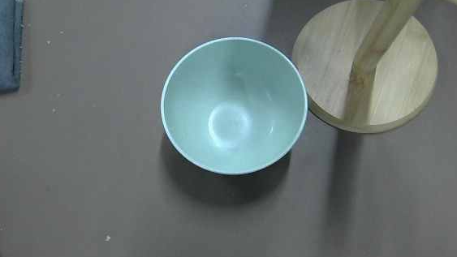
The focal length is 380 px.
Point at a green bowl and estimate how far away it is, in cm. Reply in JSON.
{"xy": [234, 104], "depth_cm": 39.1}
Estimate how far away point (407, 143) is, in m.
0.380
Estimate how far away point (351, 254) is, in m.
0.362
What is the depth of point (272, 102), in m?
0.377
